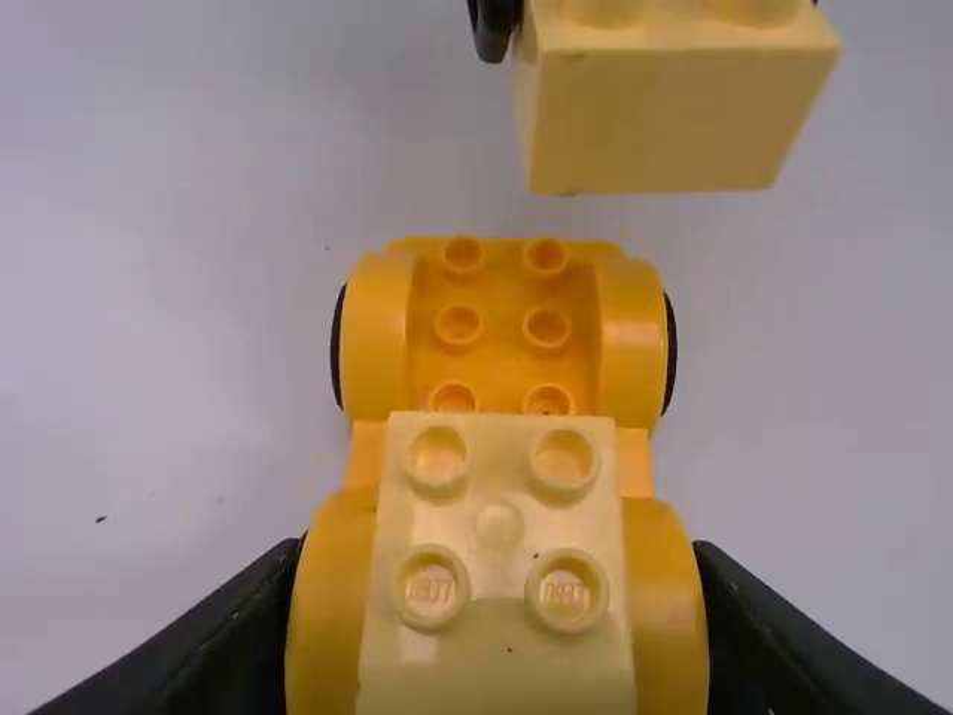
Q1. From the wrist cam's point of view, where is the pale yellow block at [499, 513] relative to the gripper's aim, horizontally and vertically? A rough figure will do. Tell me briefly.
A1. 0 cm right and 2 cm up.

